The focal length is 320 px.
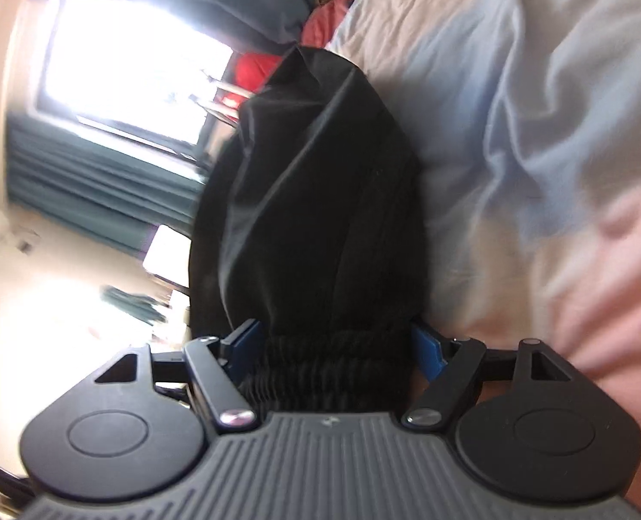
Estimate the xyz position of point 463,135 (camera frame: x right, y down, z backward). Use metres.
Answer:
(0.087, -0.076, -0.172)

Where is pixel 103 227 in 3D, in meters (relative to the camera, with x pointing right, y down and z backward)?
(-1.493, -0.213, -1.834)

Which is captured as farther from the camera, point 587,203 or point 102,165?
point 102,165

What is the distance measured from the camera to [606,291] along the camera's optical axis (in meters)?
0.076

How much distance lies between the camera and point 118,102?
1.506m

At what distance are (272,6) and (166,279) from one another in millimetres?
1371

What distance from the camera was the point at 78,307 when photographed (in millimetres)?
1563

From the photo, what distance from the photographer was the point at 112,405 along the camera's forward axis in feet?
0.177

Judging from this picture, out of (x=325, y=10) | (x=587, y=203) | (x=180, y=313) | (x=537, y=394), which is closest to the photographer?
(x=537, y=394)

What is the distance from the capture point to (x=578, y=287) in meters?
0.087

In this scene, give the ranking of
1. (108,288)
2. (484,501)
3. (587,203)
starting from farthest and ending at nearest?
(108,288) → (587,203) → (484,501)

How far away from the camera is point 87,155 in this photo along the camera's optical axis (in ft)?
5.007

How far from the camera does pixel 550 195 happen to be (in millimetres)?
109

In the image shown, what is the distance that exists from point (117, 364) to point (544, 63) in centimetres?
22.9

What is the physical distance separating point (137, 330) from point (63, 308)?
0.525m

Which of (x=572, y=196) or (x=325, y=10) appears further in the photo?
(x=325, y=10)

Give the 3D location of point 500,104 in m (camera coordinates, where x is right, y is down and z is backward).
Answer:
(0.102, -0.088, -0.146)

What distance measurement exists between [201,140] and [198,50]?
53.9 cm

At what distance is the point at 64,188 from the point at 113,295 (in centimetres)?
83.9

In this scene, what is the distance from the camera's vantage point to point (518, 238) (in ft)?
0.396

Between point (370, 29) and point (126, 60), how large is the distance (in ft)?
5.601

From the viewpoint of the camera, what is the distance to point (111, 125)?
158.1 cm

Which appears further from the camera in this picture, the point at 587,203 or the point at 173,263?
the point at 173,263
